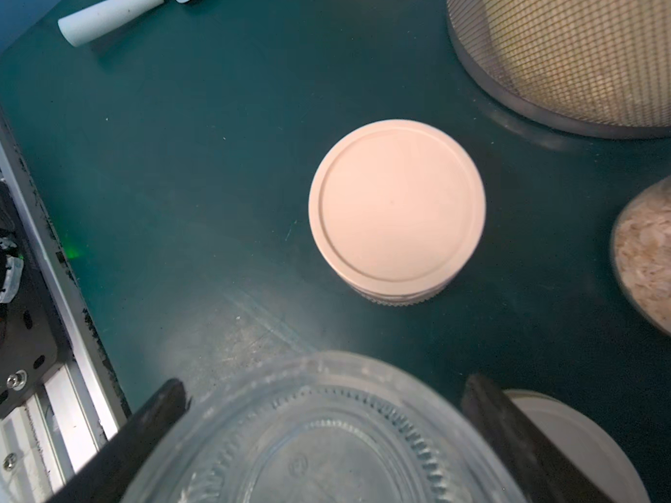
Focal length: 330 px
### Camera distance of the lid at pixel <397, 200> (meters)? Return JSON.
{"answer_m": 0.154}

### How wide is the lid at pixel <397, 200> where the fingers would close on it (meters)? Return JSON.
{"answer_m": 0.079}

